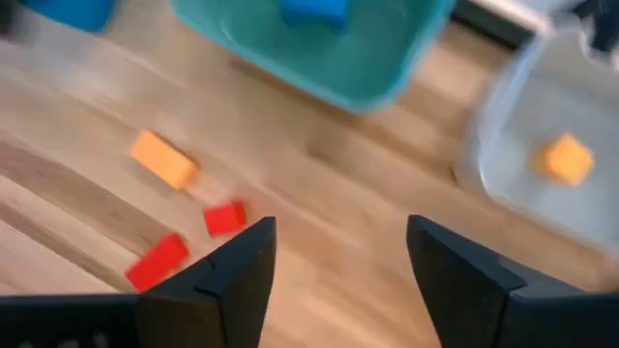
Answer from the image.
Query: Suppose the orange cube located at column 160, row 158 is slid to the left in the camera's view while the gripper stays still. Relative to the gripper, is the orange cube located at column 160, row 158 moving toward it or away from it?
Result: Away from it
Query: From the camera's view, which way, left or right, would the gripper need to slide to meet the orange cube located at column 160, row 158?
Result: Left
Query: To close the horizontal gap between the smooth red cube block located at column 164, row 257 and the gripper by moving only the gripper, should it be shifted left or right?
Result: Left
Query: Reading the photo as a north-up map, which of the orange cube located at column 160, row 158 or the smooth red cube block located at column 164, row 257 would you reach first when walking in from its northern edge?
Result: The orange cube
